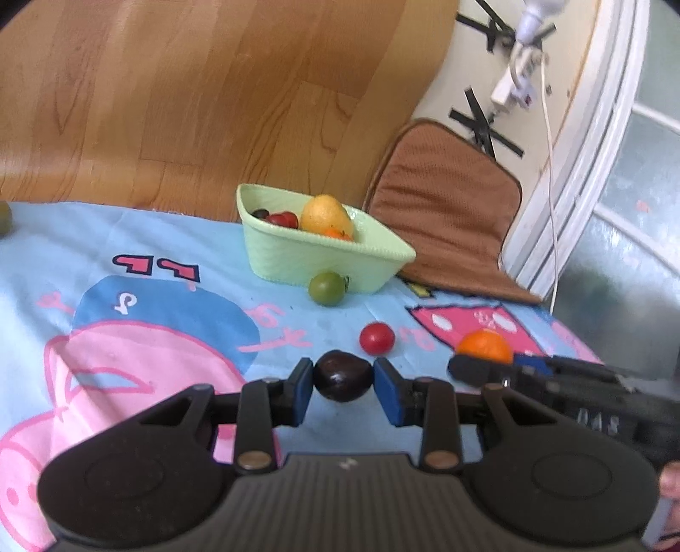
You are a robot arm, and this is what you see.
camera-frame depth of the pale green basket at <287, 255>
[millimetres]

250 millimetres

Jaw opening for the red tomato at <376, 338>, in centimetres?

2.5 centimetres

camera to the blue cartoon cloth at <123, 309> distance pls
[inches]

6.6 inches

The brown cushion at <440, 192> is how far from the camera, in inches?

19.5 inches

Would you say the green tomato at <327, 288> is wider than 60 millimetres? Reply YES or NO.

NO

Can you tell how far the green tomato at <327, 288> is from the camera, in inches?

10.0 inches

